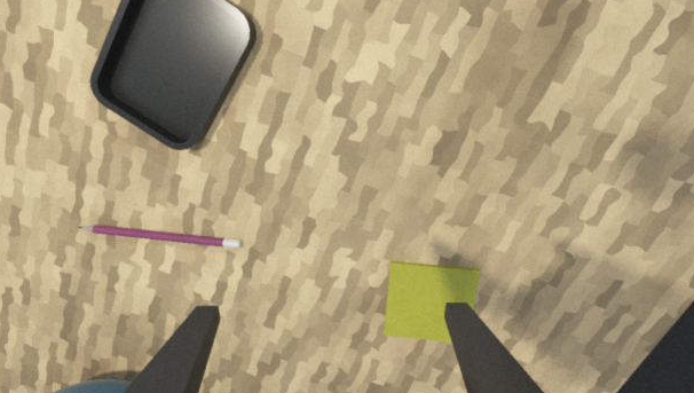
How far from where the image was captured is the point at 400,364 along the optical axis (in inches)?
14.08

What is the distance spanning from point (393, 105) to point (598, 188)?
16.2 cm

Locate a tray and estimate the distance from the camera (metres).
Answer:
[171,54], 0.279 metres

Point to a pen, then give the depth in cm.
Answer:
(164,236), 32.6 cm

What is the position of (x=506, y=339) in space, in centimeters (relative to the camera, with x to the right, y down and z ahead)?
(13.6, 12.1, 33.9)

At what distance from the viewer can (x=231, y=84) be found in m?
0.282

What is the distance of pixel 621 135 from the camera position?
0.275 meters

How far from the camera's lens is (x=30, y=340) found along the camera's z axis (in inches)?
15.24

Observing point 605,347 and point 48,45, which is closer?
point 48,45

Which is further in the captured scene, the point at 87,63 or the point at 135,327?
the point at 135,327

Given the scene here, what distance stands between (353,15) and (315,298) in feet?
0.744

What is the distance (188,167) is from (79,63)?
0.357 ft

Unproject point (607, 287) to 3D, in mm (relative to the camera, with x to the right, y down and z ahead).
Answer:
(206, 71, 315)

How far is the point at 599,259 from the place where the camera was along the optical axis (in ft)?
1.009

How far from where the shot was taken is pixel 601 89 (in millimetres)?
266

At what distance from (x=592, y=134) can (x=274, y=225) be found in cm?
24.5

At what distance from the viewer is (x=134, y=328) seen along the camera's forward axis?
37.0 centimetres

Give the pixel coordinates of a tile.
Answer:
(425, 298)

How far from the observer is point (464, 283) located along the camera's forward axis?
12.62 inches
